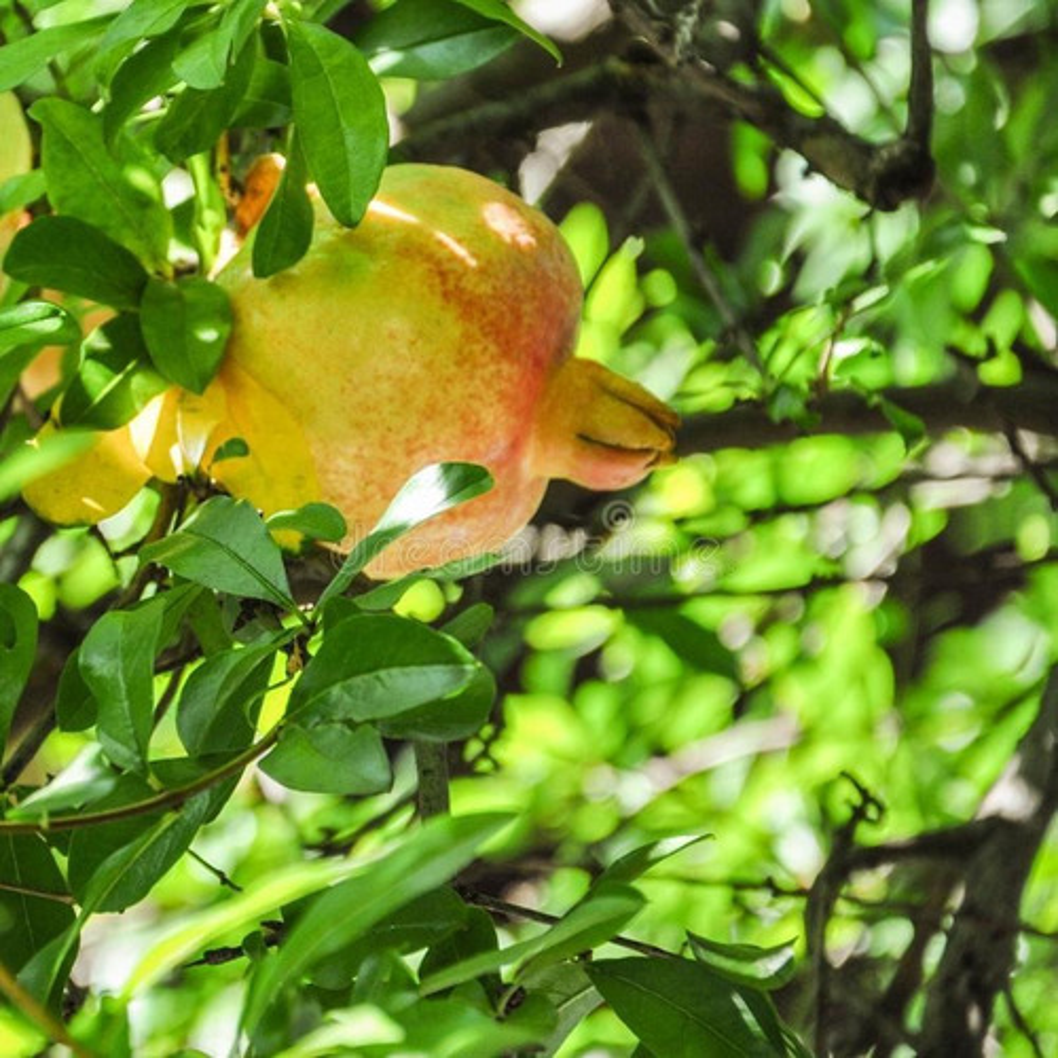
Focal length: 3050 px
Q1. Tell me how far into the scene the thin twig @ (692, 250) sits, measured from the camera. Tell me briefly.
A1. The thin twig @ (692, 250) sits about 90 centimetres away.

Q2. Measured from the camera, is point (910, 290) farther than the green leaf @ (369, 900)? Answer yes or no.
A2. yes

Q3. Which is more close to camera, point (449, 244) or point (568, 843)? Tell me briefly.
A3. Point (449, 244) sits closer.

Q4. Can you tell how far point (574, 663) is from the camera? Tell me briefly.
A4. Its depth is about 102 centimetres.

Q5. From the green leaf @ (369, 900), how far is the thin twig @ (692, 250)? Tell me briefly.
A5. Roughly 45 centimetres in a straight line.

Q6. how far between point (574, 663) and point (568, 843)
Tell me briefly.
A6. Approximately 6 centimetres.

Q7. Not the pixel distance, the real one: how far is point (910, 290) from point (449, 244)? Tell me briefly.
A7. I'd say 16 centimetres.

